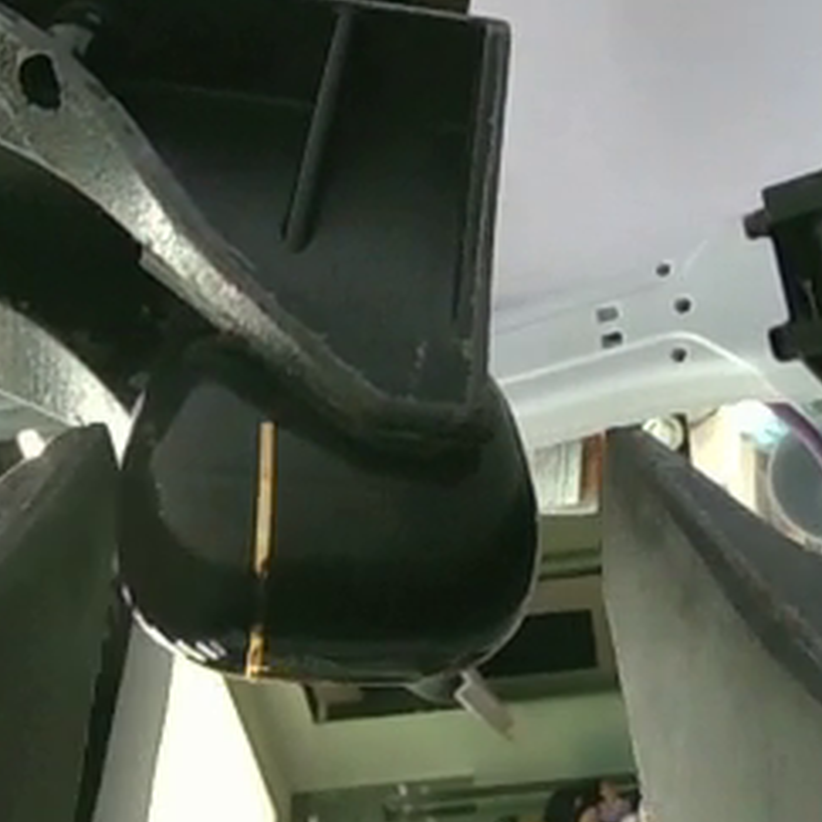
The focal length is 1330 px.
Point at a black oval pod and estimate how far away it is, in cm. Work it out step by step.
Pixel: (299, 556)
Edges: (122, 491), (536, 557)
Size in pixels = √((536 - 122)² + (557 - 491)²) = 419 px
Physical size ≈ 4.3 cm
Depth = focal length · physical size / size in pixels = 1330 · 4.3 / 419 = 13.6 cm
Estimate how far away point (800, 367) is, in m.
0.480
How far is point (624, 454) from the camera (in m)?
0.132
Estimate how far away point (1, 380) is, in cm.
20.9
